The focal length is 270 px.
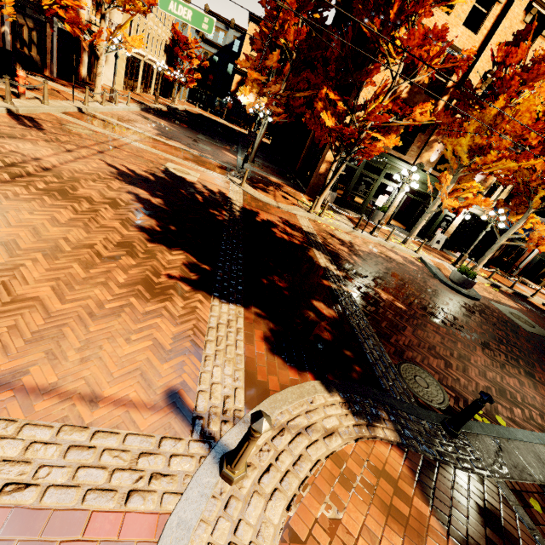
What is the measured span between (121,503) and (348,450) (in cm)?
252

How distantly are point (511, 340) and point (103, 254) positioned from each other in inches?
488

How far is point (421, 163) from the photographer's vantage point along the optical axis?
1620 cm

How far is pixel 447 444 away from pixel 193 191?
9.44 m

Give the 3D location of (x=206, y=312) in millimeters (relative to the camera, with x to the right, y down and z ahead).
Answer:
(-1108, 679, 4574)

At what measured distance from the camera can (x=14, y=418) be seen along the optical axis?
243 cm

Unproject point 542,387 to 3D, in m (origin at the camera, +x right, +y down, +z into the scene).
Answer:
(7.17, 3.04, 7.23)

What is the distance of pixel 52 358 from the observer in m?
3.00

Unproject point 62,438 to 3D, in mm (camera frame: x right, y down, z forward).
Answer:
(-1881, 1492, 2441)

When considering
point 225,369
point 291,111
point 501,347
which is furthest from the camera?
point 291,111

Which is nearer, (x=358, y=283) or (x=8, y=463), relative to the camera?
(x=8, y=463)

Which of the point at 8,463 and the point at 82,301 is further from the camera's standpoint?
the point at 82,301

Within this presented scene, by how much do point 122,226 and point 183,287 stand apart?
7.42 feet

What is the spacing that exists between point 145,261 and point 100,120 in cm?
1208

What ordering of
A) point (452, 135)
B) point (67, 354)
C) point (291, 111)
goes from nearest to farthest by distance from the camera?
point (67, 354) < point (452, 135) < point (291, 111)

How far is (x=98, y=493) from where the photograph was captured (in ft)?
7.34

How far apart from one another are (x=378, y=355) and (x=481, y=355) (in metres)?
4.07

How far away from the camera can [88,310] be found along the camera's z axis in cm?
371

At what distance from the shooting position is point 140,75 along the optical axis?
94.7 feet

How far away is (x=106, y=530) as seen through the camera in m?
2.08

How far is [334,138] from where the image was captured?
1140 centimetres

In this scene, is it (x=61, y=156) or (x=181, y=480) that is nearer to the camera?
(x=181, y=480)

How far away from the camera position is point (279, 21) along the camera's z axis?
1431 cm
